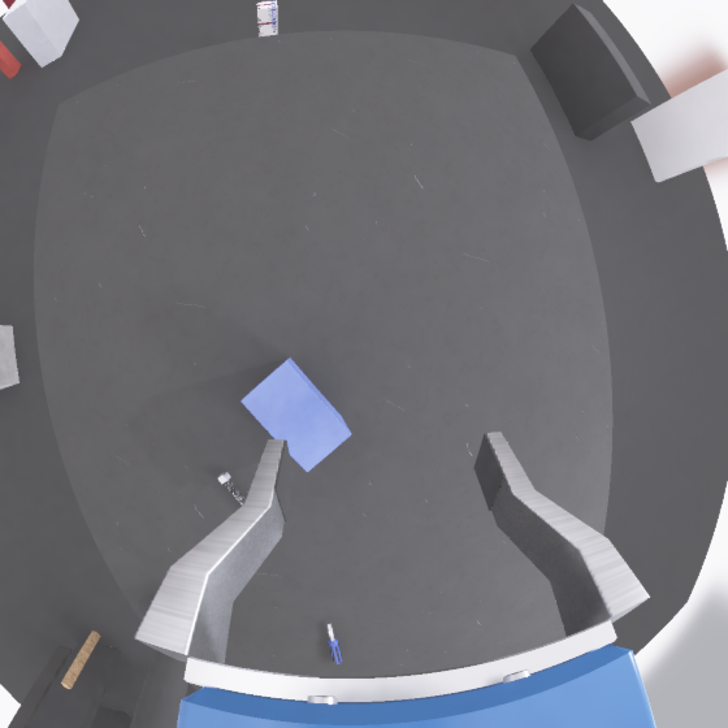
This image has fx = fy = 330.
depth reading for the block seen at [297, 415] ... 9.9 inches
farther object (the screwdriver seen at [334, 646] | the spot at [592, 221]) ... the spot at [592, 221]
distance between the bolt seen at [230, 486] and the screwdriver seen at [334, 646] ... 11.0 inches
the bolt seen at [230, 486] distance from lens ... 12.1 inches
